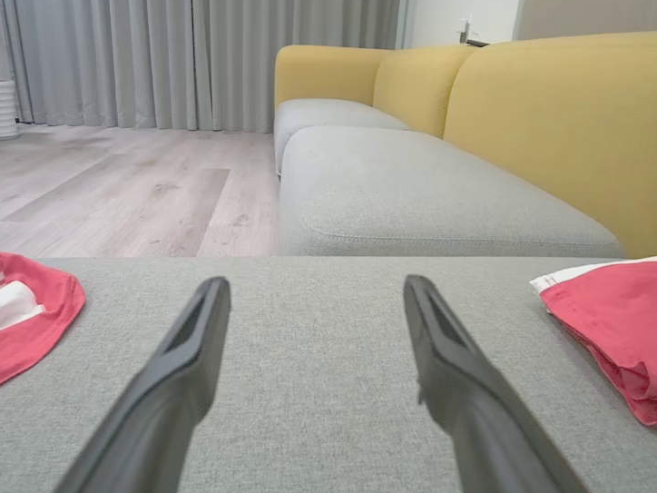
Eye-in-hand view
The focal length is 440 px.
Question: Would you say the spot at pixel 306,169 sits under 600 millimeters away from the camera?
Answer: No

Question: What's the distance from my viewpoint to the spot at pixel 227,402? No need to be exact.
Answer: I'd estimate 261 millimeters.

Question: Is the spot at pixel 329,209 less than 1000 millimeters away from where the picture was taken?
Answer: Yes

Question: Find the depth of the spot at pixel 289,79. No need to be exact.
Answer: Roughly 2836 millimeters from the viewpoint.

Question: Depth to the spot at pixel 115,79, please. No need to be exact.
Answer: 3369 millimeters from the camera.

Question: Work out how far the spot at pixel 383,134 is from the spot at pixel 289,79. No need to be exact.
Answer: It comes to 1640 millimeters.

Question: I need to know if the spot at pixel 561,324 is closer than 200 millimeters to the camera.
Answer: No

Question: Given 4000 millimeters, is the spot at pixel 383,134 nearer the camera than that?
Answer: Yes

